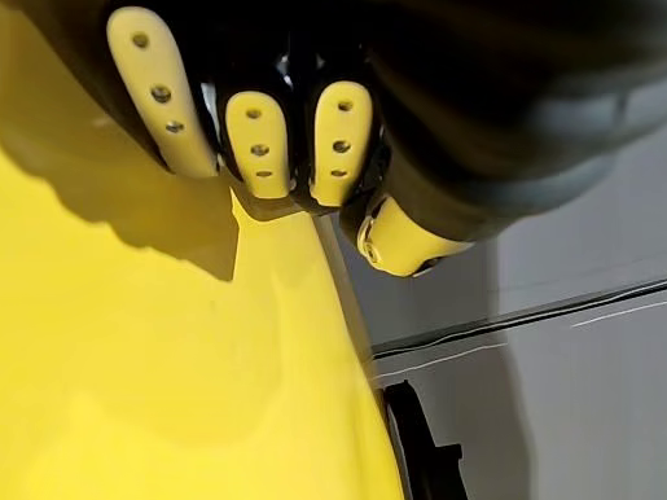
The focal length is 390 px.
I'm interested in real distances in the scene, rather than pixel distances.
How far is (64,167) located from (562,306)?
0.925 meters

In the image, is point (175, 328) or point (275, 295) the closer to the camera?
point (175, 328)

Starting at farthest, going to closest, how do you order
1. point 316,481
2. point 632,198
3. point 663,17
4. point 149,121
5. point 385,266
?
point 632,198
point 316,481
point 385,266
point 149,121
point 663,17

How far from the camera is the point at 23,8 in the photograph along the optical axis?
7.0cm

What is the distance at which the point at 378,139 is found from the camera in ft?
0.281

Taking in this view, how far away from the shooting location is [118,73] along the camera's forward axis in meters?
0.077

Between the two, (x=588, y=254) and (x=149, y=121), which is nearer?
(x=149, y=121)

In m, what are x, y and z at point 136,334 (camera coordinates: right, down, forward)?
(-0.041, 0.018, 0.080)

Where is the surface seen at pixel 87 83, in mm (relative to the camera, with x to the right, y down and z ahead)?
(-50, -34, 77)

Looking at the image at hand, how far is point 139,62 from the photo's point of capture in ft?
0.227

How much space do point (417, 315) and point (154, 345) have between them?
0.759 meters

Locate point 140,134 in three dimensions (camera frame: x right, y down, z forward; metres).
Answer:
(-0.045, -0.027, 0.089)

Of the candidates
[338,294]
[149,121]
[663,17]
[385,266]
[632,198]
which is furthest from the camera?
[632,198]

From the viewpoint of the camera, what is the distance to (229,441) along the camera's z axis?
10.4cm

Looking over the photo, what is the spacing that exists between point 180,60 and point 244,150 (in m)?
0.020

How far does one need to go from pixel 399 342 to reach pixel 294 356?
2.246ft

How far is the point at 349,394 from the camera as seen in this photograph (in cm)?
23.9

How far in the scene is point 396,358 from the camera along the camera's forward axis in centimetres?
82.4

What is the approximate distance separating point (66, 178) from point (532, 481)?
115.9 centimetres

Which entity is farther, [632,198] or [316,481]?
[632,198]

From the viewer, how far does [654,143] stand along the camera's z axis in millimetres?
733

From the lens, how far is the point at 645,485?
3.188 feet

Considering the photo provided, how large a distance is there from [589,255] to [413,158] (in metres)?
0.876
